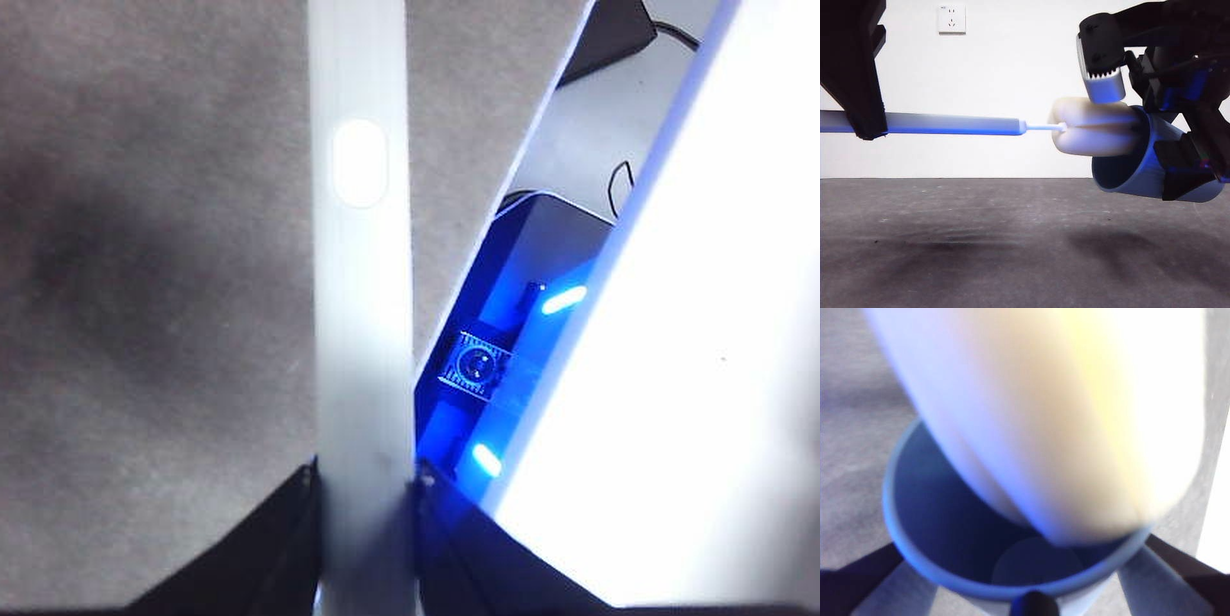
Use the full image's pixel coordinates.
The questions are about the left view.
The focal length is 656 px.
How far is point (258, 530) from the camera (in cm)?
9.9
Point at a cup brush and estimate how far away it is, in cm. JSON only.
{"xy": [359, 292], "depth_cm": 11.6}
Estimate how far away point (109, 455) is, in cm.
23.8
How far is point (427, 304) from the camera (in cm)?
24.8
